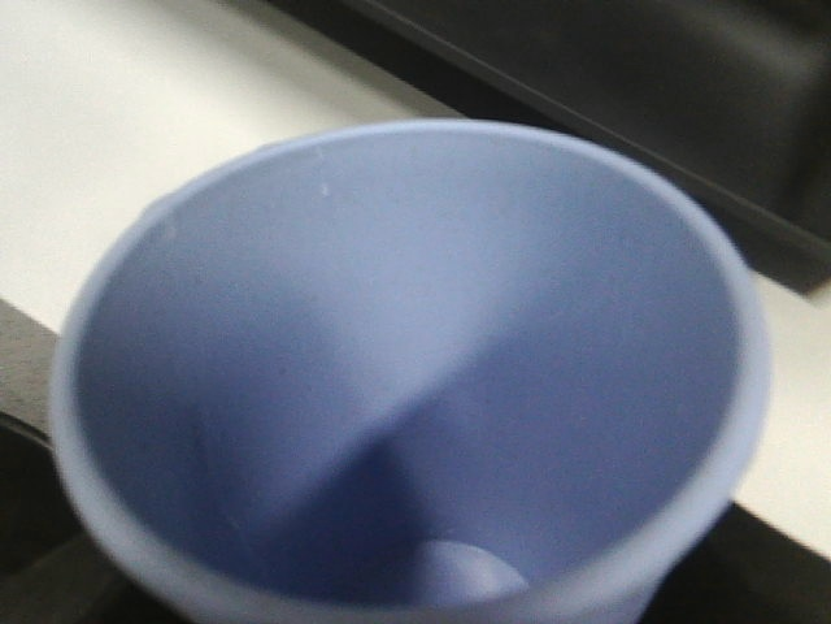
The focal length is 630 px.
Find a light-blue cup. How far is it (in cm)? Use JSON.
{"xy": [413, 371], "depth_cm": 14.2}
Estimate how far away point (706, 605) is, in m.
0.068
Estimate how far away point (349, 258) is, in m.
0.124
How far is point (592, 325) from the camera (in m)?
0.115
